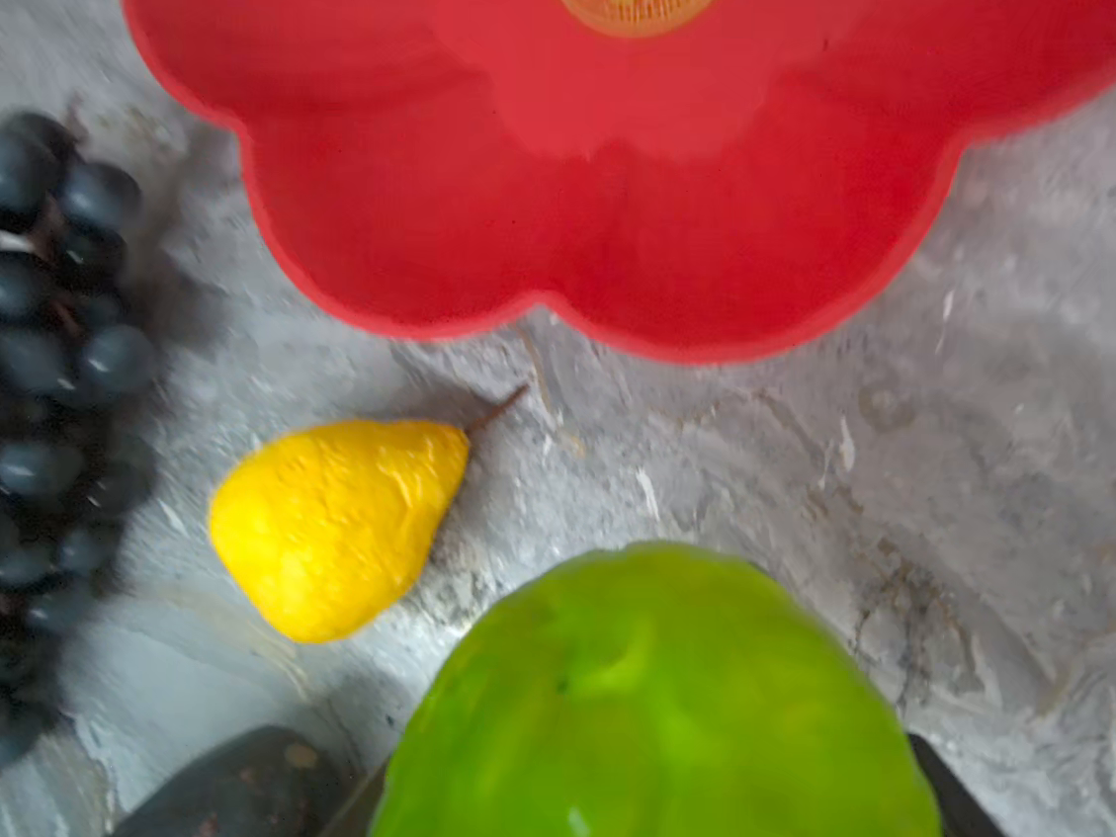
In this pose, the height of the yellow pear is 5.2 cm.
